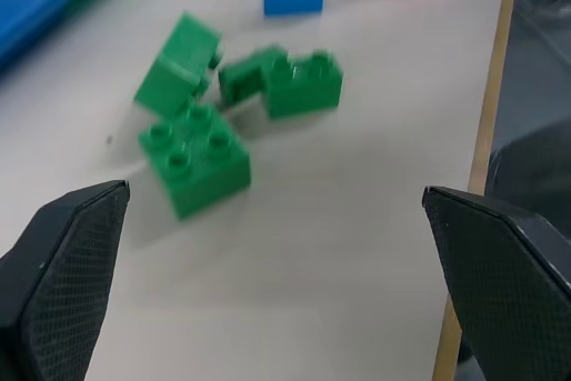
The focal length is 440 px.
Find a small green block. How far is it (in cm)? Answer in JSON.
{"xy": [193, 151], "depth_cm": 15.8}
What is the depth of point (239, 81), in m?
0.187
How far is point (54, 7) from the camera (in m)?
0.212
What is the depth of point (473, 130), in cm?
17.0
